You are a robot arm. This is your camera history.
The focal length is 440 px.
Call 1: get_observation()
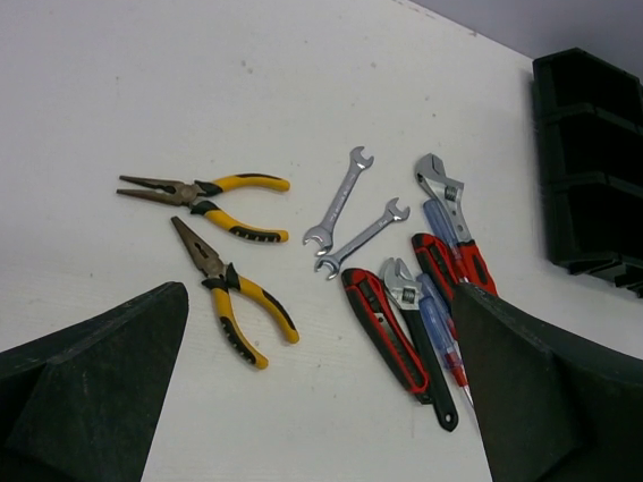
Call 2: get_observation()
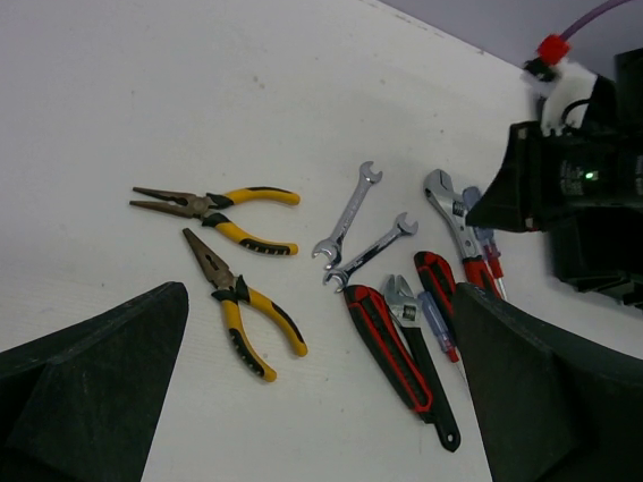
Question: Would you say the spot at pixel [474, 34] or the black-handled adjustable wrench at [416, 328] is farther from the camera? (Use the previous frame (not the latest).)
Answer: spot at pixel [474, 34]

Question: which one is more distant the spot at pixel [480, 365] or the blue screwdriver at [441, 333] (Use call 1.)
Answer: blue screwdriver at [441, 333]

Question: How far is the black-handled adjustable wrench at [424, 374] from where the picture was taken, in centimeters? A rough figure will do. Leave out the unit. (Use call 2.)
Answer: 46

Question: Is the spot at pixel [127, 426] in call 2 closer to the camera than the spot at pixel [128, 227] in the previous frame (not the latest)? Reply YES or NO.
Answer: YES

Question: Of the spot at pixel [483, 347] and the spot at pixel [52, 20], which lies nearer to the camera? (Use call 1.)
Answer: spot at pixel [483, 347]

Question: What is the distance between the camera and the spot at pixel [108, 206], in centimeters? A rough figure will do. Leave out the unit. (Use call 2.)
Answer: 40

